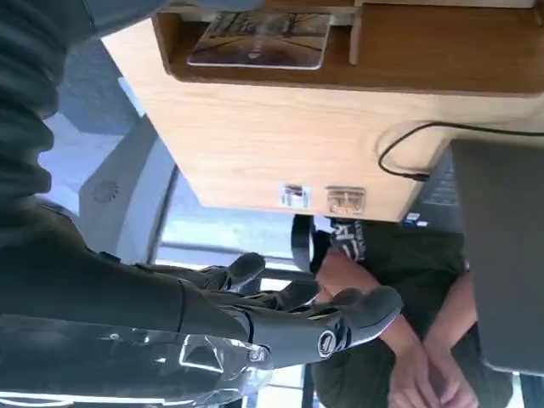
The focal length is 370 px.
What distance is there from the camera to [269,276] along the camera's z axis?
3632 mm

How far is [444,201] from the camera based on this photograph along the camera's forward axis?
0.540m

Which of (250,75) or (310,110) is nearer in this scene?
(250,75)

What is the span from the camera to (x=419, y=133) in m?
0.421

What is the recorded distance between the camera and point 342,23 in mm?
192

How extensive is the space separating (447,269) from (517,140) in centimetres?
53.2

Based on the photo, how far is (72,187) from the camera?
2.619 metres

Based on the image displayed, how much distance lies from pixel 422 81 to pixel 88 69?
1611 millimetres

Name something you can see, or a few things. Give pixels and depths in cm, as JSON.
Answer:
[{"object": "picture card", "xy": [262, 38], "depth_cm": 15.8}]

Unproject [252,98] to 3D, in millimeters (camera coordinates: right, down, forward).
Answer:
(-20, -116, 407)

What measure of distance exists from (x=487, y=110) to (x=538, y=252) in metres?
0.152

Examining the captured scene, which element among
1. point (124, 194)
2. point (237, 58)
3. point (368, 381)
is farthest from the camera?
point (124, 194)

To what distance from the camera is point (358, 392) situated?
2.566 ft

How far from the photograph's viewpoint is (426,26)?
192 mm

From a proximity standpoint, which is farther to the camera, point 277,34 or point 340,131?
point 340,131

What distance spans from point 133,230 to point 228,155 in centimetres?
92.8

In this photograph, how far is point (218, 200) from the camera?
2.215 ft

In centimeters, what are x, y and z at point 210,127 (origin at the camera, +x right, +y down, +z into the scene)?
(-7.7, -9.6, 47.1)
